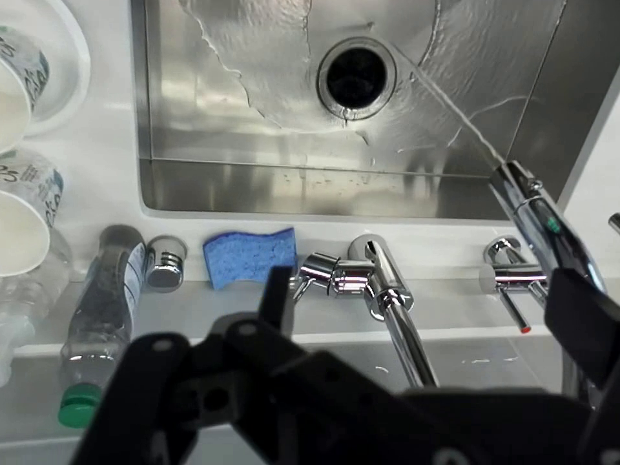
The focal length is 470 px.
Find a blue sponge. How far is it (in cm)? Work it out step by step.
Location: (244, 254)
Edges: (206, 263), (296, 249)
Apparent size = √((296 - 206)² + (263 - 249)²) = 91 px
True size ≈ 10.8 cm
Distance from the camera = focal length × true size / apparent size = 470 × 10.8 / 91 = 55.8 cm
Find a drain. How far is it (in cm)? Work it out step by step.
Location: (356, 73)
Edges: (356, 37), (356, 119)
Apparent size = 119 - 37 = 82 px
True size ≈ 11.4 cm
Distance from the camera = focal length × true size / apparent size = 470 × 11.4 / 82 = 65.3 cm
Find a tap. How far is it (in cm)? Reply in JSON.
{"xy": [365, 275], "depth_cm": 55.0}
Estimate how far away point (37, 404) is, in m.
0.438
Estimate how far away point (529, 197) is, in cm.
30.8
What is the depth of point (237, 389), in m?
0.115
